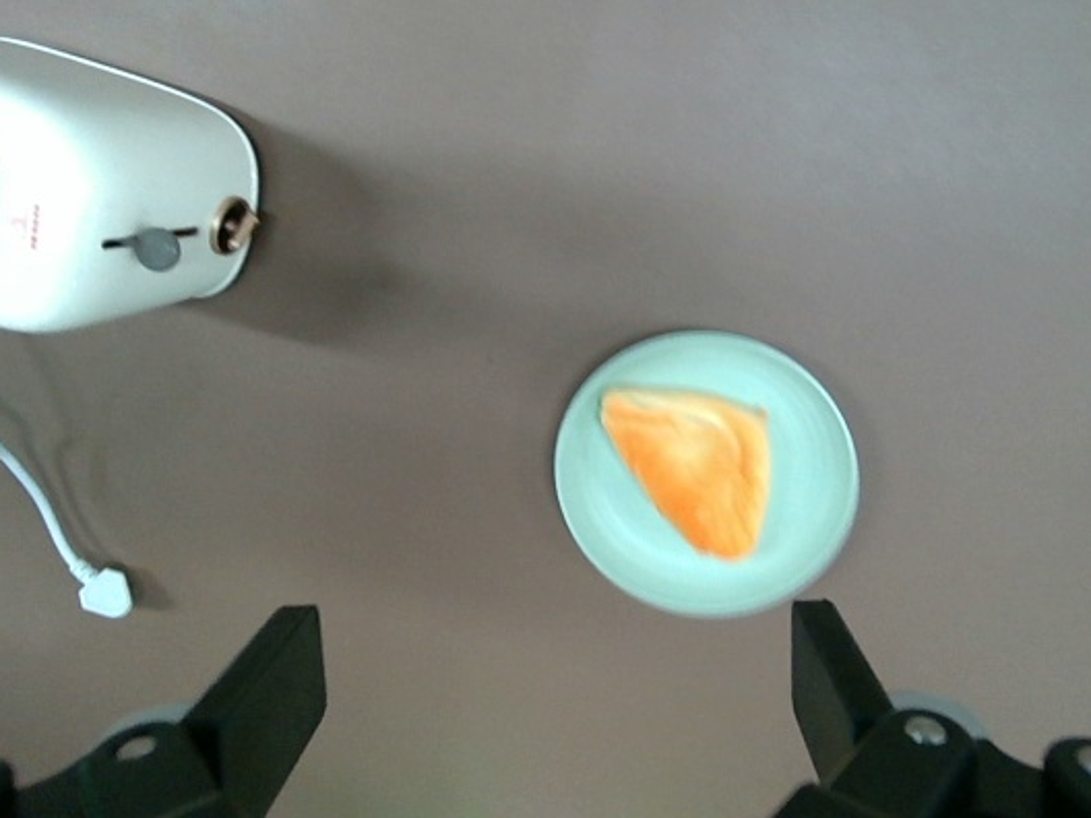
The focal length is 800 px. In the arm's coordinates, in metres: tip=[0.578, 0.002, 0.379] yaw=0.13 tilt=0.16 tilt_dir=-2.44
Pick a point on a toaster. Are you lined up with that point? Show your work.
Toaster: pixel (91, 191)
Spot straight below the gripper: (682, 278)
Gap right in the picture ≈ -0.288 m
Gap up in the picture ≈ 0.071 m
Picture right, in the arm's axes = (cos(yaw), sin(yaw)) = (cos(0.13), sin(0.13)) = (0.992, 0.130)
Picture up, in the arm's axes = (-sin(yaw), cos(yaw)) = (-0.130, 0.992)
Move = gap right * picture right + gap up * picture up = -0.288 * (0.992, 0.130) + 0.071 * (-0.130, 0.992) = (-0.295, 0.033) m
Target = tip + move = (0.578, 0.002) + (-0.295, 0.033) = (0.283, 0.035) m
Length of the move = sqrt((-0.295)^2 + 0.033^2) = 0.297 m
Lined up (within 0.02 m)? 0.297 >= 0.02, so no
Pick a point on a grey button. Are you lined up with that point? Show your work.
Grey button: pixel (156, 253)
Spot straight below the gripper: (682, 278)
Gap right in the picture ≈ -0.277 m
Gap up in the picture ≈ 0.036 m
Picture right, in the arm's axes = (cos(yaw), sin(yaw)) = (cos(0.13), sin(0.13)) = (0.992, 0.130)
Picture up, in the arm's axes = (-sin(yaw), cos(yaw)) = (-0.130, 0.992)
Move = gap right * picture right + gap up * picture up = -0.277 * (0.992, 0.130) + 0.036 * (-0.130, 0.992) = (-0.279, 0.000) m
Target = tip + move = (0.578, 0.002) + (-0.279, 0.000) = (0.299, 0.002) m
Length of the move = sqrt((-0.279)^2 + 0.000^2) = 0.279 m
Lined up (within 0.02 m)? 0.279 >= 0.02, so no
